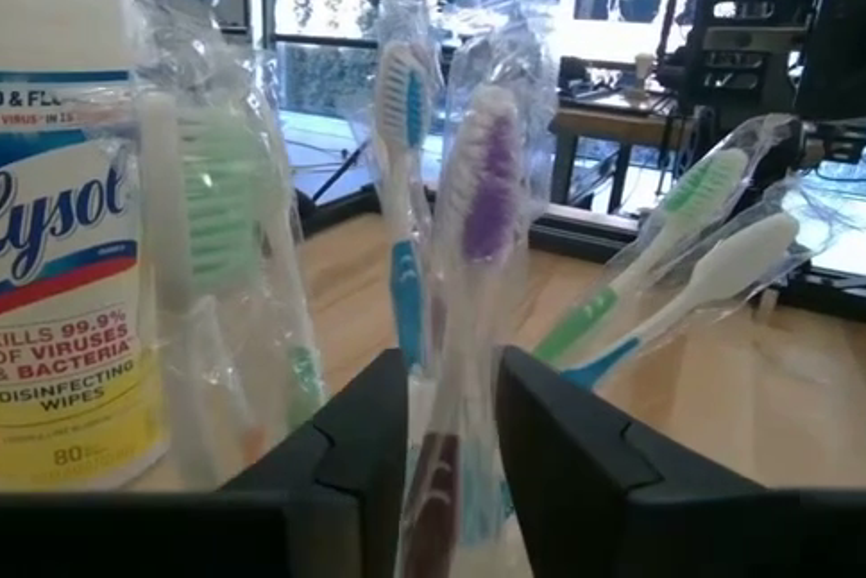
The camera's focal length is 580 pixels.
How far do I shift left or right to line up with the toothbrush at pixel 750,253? From here, 8.6 cm to the right.
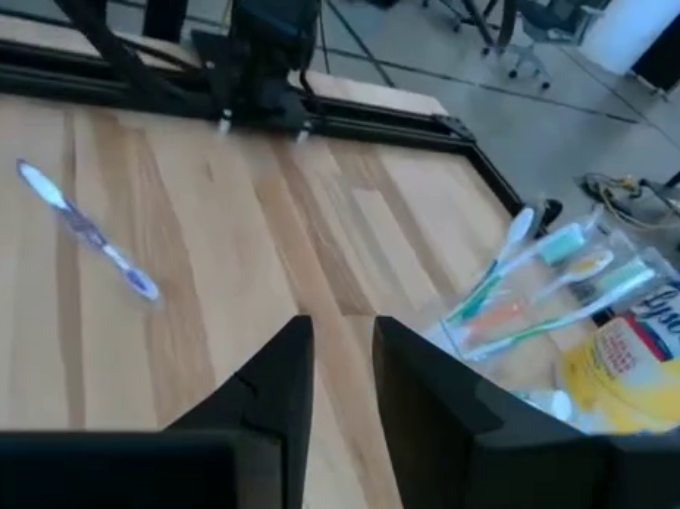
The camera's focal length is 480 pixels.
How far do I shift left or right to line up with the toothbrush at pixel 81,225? From here, 19.2 cm to the left.
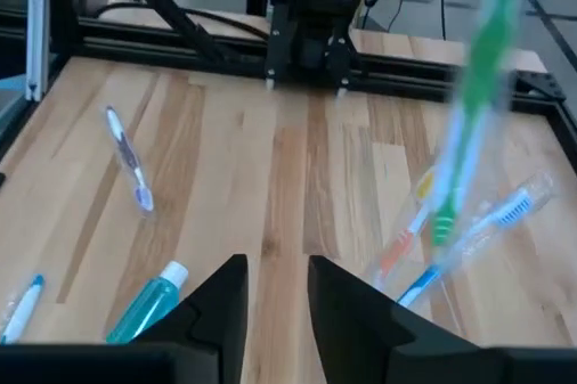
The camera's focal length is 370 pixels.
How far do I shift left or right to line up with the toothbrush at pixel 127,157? From here, 15.1 cm to the left.
